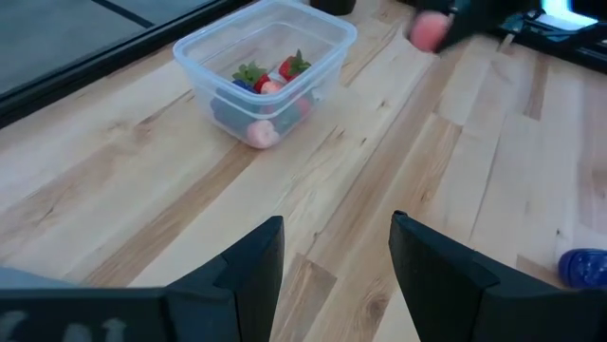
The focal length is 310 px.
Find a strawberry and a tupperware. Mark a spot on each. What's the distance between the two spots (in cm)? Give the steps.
Strawberry: at (294, 66), depth: about 38.1 cm
Tupperware: at (277, 28), depth: about 37.8 cm
Gap in the image plane: about 5.1 cm
Depth gap = 38.1 - 37.8 = 0.3 cm
Total distance = sqrt(gap in the image plane^2 + depth gap^2) = sqrt(5.1^2 + 0.3^2) = 5.1 cm
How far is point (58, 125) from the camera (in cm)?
31.3
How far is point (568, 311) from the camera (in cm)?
4.0
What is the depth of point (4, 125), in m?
0.303
